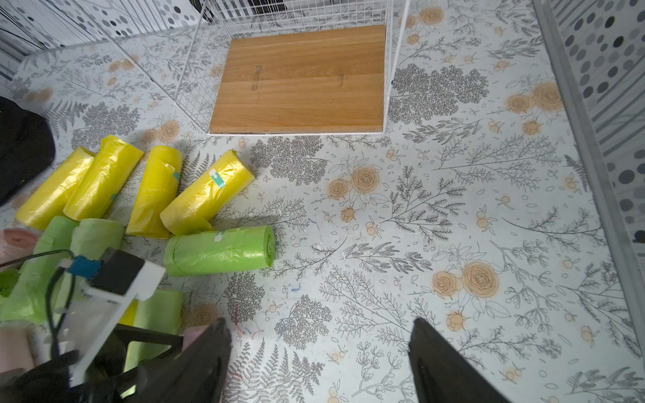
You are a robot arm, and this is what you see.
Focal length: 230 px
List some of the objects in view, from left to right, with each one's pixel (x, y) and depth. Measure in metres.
1. green plastic bag roll: [91, 237]; 0.329 m
2. yellow plastic bag roll: [116, 159]; 0.369 m
3. yellow plastic bag roll: [159, 183]; 0.340 m
4. yellow plastic bag roll: [191, 211]; 0.313 m
5. white wire basket: [221, 22]; 0.482 m
6. green plastic bag roll: [253, 248]; 0.281 m
7. brown wooden board: [330, 81]; 0.370 m

